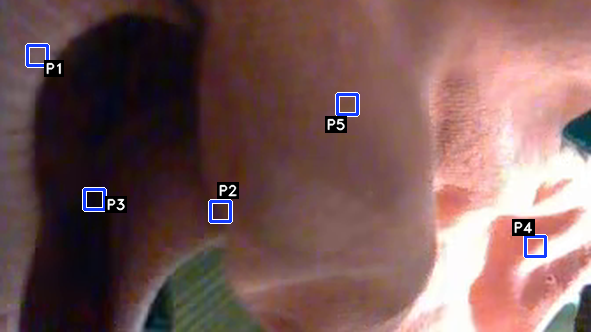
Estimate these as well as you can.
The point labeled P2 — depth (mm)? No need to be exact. 78 mm
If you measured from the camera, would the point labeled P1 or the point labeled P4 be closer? the point labeled P1
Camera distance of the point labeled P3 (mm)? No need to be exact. 81 mm
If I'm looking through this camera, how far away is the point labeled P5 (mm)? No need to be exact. 70 mm
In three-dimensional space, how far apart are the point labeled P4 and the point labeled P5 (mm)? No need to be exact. 147 mm
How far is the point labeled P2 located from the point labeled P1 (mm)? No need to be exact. 29 mm
